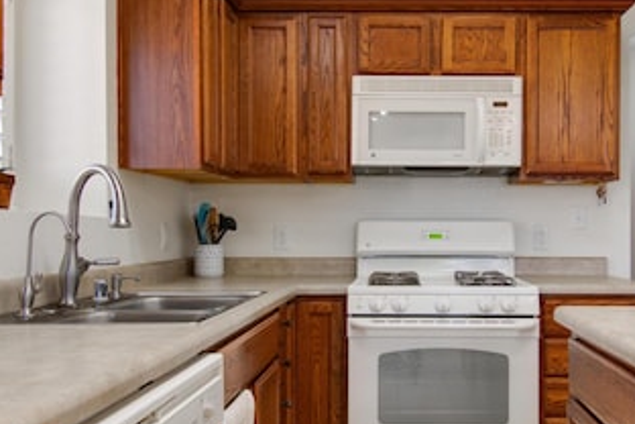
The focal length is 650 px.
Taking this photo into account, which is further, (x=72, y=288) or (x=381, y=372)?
(x=381, y=372)

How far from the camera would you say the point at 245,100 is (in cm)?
308

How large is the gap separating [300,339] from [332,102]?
1094 mm

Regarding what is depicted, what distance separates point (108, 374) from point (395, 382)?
5.74 feet

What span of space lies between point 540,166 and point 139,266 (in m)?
1.80

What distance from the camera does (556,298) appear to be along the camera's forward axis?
262 centimetres

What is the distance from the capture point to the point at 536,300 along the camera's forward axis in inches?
99.9

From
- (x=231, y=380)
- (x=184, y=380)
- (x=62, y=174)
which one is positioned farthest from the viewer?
(x=62, y=174)

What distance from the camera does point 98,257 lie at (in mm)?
2403

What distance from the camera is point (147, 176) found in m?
2.86

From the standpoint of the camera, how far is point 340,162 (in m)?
3.05

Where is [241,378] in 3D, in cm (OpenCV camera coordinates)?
(-21, 47, 185)

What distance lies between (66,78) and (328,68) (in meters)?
1.11

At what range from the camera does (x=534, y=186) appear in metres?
3.21

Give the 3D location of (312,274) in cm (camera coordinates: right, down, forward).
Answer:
(-1, 32, 332)

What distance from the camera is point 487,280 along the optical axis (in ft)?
9.23

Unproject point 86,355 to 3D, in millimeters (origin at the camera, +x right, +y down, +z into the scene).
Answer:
(-396, 252, 1184)

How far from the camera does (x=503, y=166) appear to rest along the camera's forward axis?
2.90 m

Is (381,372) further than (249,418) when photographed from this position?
Yes

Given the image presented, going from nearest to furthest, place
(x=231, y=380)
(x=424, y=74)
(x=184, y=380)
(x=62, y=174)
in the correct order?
(x=184, y=380), (x=231, y=380), (x=62, y=174), (x=424, y=74)

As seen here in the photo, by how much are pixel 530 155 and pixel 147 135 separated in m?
1.65

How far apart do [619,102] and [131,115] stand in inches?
84.9

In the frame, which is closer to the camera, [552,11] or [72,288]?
[72,288]
